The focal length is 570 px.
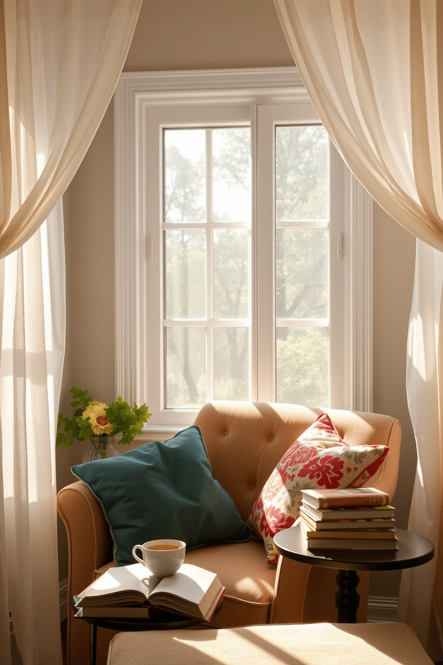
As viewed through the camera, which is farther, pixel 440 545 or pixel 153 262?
pixel 153 262

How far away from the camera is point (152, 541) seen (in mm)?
1437

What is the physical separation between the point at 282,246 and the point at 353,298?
1.37 ft

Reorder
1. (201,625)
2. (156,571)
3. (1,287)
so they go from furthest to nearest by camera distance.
(1,287)
(201,625)
(156,571)

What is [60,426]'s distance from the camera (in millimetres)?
2553

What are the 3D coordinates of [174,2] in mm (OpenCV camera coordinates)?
(-216, -1526, 2639)

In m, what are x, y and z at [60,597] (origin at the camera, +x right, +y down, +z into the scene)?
(-0.73, 1.20, 2.58)

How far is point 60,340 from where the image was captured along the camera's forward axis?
220 centimetres

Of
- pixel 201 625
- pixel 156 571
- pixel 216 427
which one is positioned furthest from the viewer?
pixel 216 427

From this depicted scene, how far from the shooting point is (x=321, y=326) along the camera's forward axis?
265 centimetres

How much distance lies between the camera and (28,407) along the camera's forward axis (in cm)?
207

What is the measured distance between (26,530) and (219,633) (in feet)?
3.08

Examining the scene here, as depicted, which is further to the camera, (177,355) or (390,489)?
(177,355)

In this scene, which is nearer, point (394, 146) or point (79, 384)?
point (394, 146)

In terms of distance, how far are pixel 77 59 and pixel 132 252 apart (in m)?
0.90

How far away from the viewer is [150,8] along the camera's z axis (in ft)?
8.70

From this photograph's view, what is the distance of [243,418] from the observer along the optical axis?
2.33 metres

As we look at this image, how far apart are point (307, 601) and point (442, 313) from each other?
1.05 metres

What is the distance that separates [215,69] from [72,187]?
864 mm

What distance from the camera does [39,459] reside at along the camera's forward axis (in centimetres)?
206

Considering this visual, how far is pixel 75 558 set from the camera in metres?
1.83

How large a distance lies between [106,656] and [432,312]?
1.56 m

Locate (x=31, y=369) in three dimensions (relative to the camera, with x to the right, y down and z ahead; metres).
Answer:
(-0.69, 0.13, 2.06)
